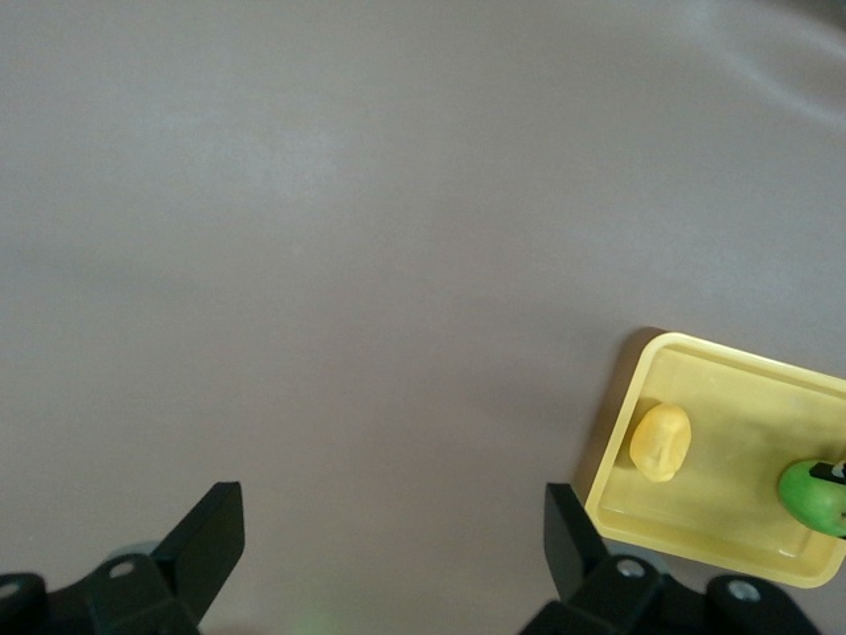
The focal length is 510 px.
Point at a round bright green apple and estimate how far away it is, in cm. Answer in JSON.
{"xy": [814, 502], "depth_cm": 57.3}
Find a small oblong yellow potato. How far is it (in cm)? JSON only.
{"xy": [658, 443], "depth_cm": 57.8}
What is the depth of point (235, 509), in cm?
14.6
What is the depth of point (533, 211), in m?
0.571
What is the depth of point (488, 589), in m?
0.651
